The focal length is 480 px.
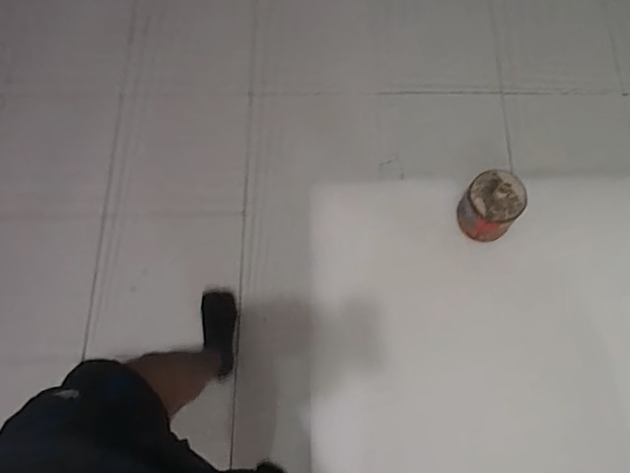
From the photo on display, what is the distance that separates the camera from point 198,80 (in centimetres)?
163.7

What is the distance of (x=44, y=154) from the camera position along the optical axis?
1595 millimetres

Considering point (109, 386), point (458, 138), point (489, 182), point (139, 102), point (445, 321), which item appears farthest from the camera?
point (139, 102)

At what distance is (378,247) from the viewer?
4.557 feet

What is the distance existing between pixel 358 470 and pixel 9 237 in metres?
1.17

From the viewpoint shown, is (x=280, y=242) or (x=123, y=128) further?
(x=123, y=128)

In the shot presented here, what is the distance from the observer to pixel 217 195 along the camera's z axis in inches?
58.54

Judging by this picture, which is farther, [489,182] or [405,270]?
[405,270]

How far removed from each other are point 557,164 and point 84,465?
1417 millimetres

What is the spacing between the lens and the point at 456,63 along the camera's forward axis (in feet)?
4.90

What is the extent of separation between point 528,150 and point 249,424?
1140 mm

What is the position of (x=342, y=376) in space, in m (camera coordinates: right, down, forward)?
(0.078, 0.371, 1.279)

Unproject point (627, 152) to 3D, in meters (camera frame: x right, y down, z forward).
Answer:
(0.973, -0.263, 1.400)

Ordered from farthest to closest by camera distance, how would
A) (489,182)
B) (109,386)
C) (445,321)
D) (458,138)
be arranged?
(458,138), (445,321), (489,182), (109,386)

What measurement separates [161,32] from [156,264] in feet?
2.74

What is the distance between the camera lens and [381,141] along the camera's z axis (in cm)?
146.8

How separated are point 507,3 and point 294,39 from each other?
28.23 inches

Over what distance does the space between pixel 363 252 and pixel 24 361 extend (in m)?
0.95

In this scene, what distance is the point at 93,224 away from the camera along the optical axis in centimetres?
149.3

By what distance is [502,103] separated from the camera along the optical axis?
1.48 meters

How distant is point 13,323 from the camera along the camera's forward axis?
142.6 cm

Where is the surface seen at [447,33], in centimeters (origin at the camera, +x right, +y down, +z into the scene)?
(43.7, -66.6, 153.0)

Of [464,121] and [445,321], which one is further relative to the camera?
[464,121]
